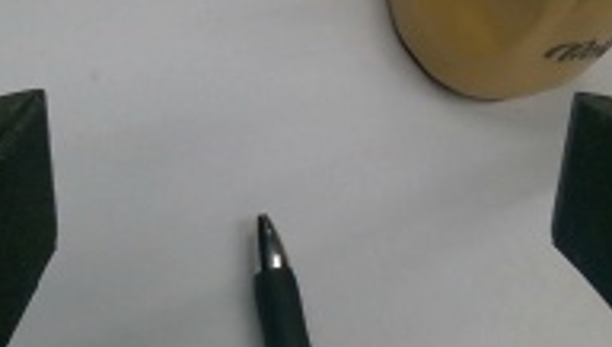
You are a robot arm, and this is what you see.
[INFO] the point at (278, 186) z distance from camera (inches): 7.8
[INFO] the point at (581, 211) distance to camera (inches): 4.0
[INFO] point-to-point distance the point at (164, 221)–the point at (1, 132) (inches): 3.9
